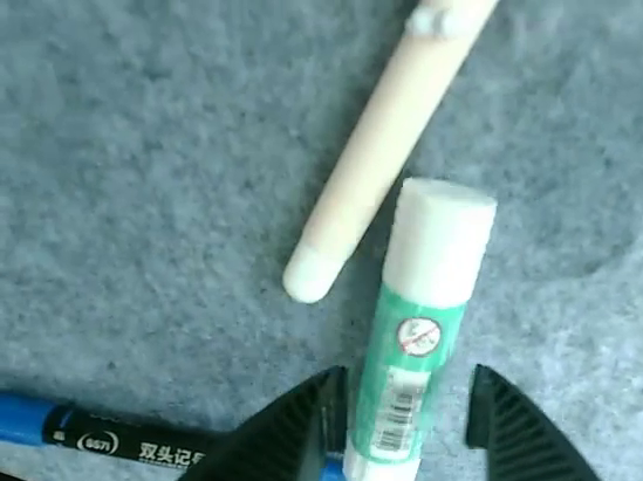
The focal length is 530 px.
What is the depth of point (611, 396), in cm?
13.7
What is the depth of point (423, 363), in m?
0.117
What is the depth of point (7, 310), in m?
0.139
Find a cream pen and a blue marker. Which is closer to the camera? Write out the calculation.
Cream pen: at (375, 152), depth ≈ 10.7 cm
Blue marker: at (70, 431), depth ≈ 14.5 cm
Comparison: 10.7 < 14.5
Answer: cream pen
